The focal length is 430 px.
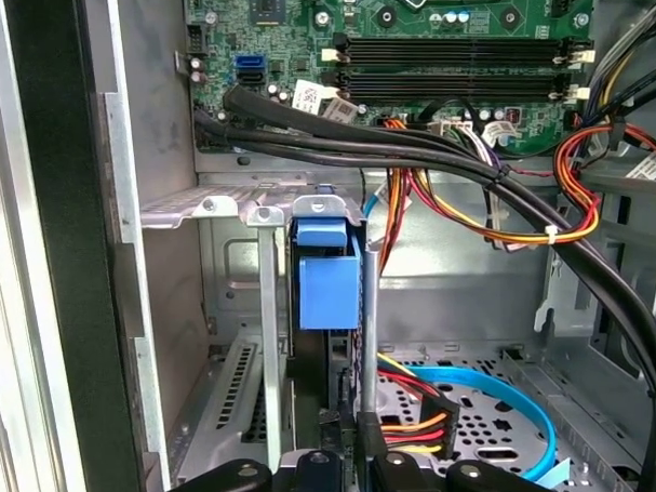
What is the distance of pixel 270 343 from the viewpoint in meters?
0.157

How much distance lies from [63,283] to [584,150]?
0.951ft

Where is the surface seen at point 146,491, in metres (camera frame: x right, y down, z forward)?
(-0.066, 0.089, 0.151)

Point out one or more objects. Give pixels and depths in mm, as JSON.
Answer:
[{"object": "small white labels", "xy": [312, 95], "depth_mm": 201}, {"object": "motherboard", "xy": [451, 42], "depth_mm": 261}]

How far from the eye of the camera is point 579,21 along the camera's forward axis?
0.263 meters

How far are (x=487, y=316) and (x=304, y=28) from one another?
0.787 ft

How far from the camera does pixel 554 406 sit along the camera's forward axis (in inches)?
9.88

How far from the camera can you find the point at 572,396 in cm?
27.5

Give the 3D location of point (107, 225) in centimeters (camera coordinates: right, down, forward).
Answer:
(-6.6, -0.6, 12.7)

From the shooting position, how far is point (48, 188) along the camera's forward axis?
0.402ft

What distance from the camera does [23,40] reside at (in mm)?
114

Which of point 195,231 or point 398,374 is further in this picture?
point 195,231

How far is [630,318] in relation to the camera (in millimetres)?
197

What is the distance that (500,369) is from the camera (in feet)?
1.020

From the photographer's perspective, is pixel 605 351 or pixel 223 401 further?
pixel 605 351

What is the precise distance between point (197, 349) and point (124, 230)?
0.527 feet

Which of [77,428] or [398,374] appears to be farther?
[398,374]

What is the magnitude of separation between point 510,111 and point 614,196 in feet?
0.256
